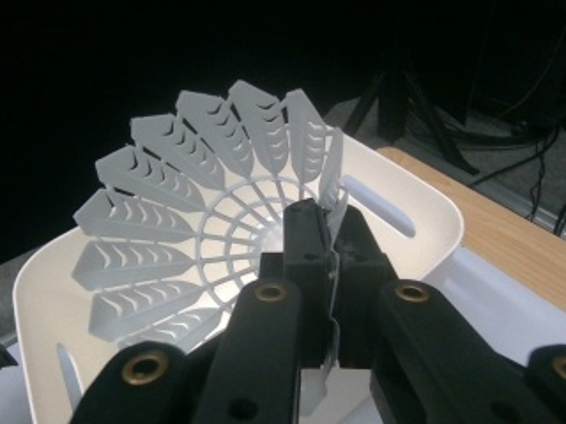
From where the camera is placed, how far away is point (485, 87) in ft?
4.390

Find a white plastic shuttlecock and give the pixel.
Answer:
[198,216]

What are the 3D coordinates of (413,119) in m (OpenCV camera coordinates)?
(0.532, -0.380, 1.572)

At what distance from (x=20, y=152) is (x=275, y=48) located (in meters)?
0.800

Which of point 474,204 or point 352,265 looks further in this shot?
point 474,204

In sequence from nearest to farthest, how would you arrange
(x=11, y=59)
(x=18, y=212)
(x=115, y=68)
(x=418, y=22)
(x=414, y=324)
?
1. (x=414, y=324)
2. (x=11, y=59)
3. (x=115, y=68)
4. (x=18, y=212)
5. (x=418, y=22)

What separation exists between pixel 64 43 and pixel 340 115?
1.033 metres

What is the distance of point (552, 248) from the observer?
0.407 metres

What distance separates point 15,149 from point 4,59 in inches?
9.15

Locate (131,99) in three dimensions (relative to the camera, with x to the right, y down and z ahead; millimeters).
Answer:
(-429, -320, 1087)

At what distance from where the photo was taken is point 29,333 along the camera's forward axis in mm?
224

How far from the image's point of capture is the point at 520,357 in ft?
1.029

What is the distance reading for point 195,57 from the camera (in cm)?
111.5

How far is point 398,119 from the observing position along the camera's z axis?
1509mm

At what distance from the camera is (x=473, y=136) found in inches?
57.72

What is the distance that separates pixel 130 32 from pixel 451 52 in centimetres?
99.4

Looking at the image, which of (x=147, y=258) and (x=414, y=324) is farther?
(x=147, y=258)

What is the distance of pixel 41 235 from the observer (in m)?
1.184
